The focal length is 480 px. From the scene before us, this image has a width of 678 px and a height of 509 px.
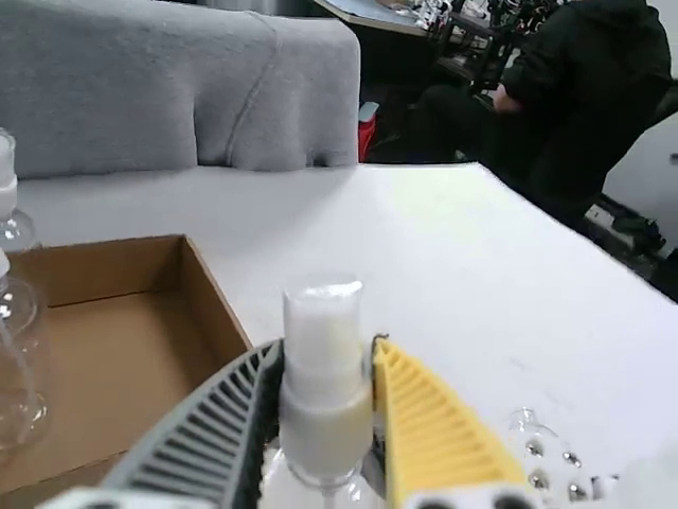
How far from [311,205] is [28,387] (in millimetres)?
334

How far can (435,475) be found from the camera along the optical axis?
8.1cm

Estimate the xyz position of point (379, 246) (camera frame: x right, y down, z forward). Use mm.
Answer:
(42, -9, 515)

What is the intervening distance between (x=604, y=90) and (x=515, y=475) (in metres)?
1.426

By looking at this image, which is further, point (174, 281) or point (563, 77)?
point (563, 77)

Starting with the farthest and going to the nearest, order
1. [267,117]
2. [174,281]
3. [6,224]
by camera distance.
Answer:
1. [267,117]
2. [174,281]
3. [6,224]

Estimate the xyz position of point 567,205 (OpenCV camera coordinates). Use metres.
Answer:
(0.692, -0.151, 1.468)

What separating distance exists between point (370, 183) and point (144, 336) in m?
0.374

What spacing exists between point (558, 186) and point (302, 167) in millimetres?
1101

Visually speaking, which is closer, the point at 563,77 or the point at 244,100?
the point at 244,100

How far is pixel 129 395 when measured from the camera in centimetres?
30.1

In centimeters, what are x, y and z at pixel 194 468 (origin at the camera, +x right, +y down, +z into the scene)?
(-2.5, 3.6, 8.1)

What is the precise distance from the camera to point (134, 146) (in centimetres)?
46.0

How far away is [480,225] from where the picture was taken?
61.5cm

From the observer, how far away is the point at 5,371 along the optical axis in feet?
0.956

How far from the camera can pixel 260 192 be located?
1.782 ft

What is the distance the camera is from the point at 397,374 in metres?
0.109

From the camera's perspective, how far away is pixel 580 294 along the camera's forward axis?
0.536 metres

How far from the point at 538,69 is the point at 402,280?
1122mm

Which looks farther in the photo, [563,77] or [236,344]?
[563,77]

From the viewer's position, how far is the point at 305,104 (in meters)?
0.537

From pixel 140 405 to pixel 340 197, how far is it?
351 millimetres

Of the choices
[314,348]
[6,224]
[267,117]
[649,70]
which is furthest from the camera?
[649,70]
